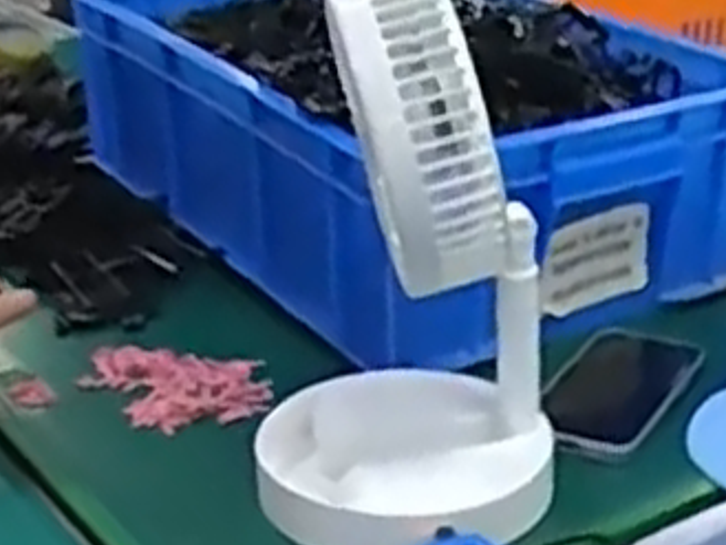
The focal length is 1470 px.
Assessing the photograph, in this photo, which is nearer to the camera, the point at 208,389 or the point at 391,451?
the point at 391,451

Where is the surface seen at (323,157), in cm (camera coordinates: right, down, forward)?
(-2.3, -6.6, 85.2)

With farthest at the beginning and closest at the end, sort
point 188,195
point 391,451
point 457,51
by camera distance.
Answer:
point 188,195
point 391,451
point 457,51

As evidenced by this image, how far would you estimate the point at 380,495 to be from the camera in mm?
763

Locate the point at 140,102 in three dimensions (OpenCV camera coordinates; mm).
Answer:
(-163, -125, 1091)

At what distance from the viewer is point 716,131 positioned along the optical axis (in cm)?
91.2

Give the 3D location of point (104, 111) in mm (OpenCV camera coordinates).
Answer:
(-199, -124, 1146)

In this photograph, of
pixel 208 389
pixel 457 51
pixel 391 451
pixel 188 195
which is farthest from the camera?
pixel 188 195

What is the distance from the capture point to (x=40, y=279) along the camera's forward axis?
103.4cm

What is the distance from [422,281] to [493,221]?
4.4 cm

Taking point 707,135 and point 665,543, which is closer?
point 665,543

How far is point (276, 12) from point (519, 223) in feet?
1.39

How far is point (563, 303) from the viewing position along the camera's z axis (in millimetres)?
925

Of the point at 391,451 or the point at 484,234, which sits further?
the point at 391,451

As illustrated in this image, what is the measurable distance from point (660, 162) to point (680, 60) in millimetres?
146

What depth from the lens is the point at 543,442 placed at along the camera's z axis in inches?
30.62

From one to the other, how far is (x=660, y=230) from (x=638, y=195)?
0.04 m

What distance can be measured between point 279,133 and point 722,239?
29.7 cm

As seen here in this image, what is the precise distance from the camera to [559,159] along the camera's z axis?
851mm

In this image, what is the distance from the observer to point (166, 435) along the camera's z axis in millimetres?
827

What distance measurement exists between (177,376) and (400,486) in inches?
7.32

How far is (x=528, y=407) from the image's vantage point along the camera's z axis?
0.78m

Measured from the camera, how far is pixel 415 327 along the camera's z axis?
0.86 metres
